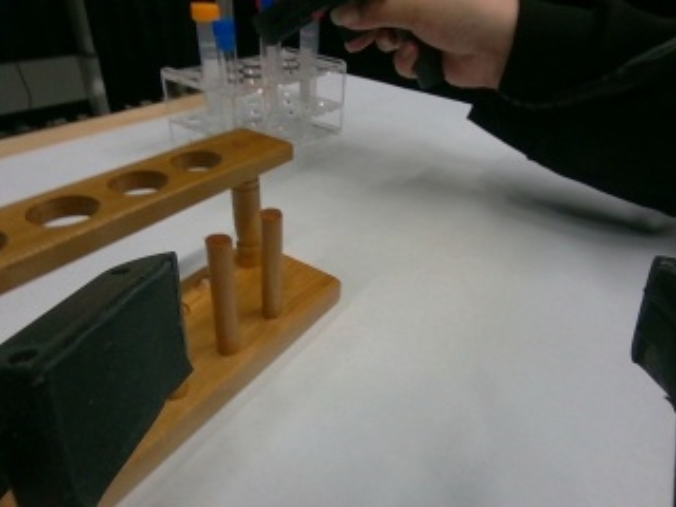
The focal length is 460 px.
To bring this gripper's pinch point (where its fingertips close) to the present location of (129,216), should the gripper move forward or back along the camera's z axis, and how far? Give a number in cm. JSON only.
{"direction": "forward", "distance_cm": 5.4}

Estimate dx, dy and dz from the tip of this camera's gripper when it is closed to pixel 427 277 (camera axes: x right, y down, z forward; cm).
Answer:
(4.0, 0.8, 17.2)

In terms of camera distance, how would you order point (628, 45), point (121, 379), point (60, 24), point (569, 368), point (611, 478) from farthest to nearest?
point (60, 24) > point (628, 45) > point (569, 368) > point (611, 478) > point (121, 379)

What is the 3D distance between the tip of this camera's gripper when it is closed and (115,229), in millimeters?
108

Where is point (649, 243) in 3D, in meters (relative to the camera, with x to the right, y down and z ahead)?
(0.236, -0.007, 0.331)

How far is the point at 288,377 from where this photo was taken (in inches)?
8.48

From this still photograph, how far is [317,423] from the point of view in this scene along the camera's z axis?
19.5cm

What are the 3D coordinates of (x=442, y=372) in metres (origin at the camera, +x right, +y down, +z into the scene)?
(0.051, 0.058, 0.221)

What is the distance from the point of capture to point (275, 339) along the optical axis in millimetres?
219

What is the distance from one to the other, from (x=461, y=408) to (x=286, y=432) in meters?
0.08

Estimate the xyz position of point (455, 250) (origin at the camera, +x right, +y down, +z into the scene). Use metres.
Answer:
(0.081, -0.002, 0.313)

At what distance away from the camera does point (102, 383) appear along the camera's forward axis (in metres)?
0.07

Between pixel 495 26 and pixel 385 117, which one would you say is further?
pixel 385 117

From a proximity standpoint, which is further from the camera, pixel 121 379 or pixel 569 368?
pixel 569 368

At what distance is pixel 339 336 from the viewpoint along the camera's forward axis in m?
0.24

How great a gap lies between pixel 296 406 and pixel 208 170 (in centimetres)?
10.9

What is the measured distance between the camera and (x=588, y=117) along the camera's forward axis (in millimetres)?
307

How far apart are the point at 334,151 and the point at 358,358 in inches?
10.75

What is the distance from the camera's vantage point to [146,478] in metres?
0.17

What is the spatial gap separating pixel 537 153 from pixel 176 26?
2.53 metres

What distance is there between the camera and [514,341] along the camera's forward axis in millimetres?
240

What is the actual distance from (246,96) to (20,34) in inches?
77.42

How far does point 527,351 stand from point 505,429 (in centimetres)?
5.4

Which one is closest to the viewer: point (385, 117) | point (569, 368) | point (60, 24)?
point (569, 368)

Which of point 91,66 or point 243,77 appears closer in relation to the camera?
point 243,77

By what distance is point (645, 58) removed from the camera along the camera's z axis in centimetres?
27.5

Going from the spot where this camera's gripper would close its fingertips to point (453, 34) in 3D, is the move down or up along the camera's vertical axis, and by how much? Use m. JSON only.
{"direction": "up", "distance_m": 0.155}
